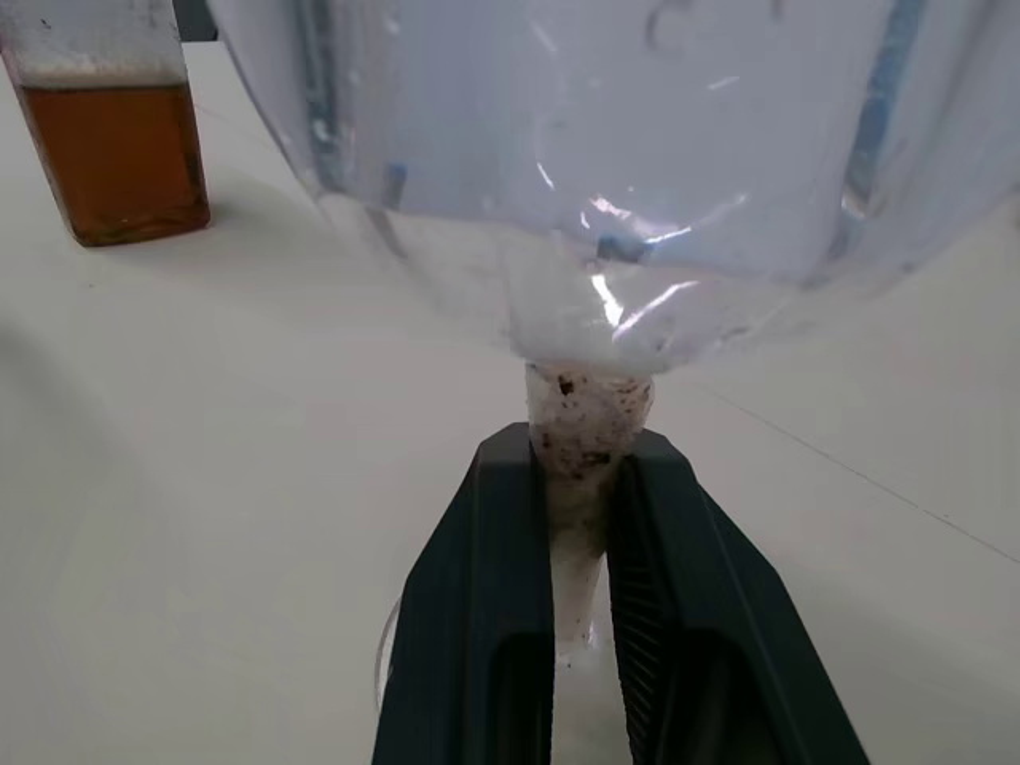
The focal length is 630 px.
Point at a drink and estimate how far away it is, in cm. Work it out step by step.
Pixel: (118, 147)
Edges: (104, 87), (127, 241)
Apparent span = √((127 − 104)² + (241 − 87)²) = 156 px
Actual span ≈ 6.0 cm
Depth = focal length × actual span ÷ apparent span = 630 × 6.0 ÷ 156 = 24.2 cm
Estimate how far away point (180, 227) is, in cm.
27.6
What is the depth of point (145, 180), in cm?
26.4
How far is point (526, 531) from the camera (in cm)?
6.7
